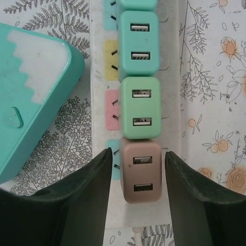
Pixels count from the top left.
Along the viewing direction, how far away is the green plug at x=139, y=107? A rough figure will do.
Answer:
Around 0.13 m.
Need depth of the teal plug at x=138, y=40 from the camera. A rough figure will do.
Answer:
The teal plug at x=138, y=40 sits about 0.13 m away.
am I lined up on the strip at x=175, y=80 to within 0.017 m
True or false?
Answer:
False
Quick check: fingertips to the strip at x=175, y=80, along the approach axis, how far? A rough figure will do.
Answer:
About 0.07 m, forward only.
